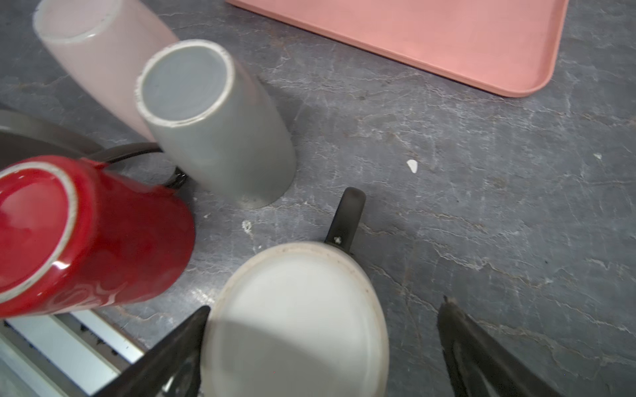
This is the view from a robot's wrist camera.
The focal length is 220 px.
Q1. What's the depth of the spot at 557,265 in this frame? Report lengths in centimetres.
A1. 17.6 centimetres

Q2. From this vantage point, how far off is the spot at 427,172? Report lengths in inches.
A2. 8.0 inches

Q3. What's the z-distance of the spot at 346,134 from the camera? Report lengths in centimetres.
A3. 21.7 centimetres

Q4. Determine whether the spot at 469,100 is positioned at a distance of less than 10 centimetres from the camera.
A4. no

